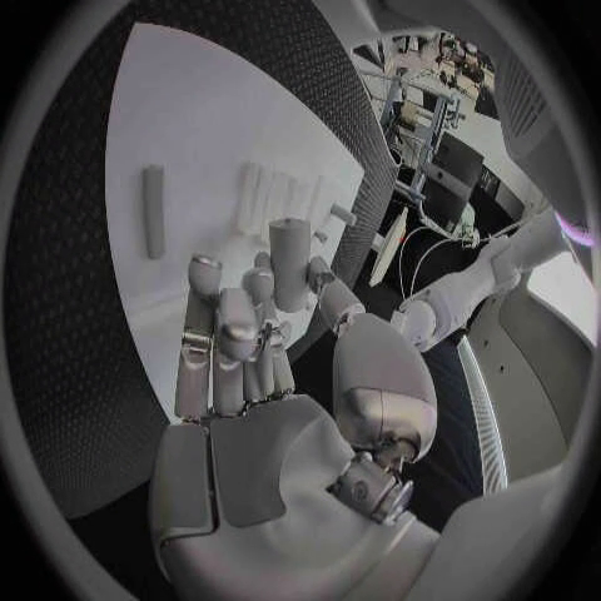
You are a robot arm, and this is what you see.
Operator: If you measured from the camera, how much farther would the point at (386, 162) be than the point at (218, 218) in centimeters?
Robot: Approx. 25.0 centimetres.
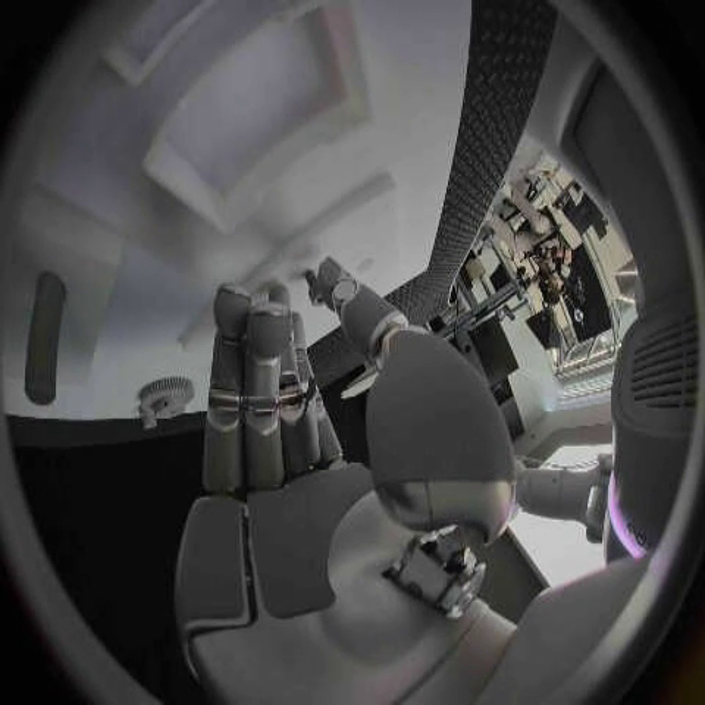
Operator: If you measured from the camera, how much farther would the point at (483, 331) be than the point at (256, 159) in centimeters?
Robot: Approx. 109.3 centimetres.
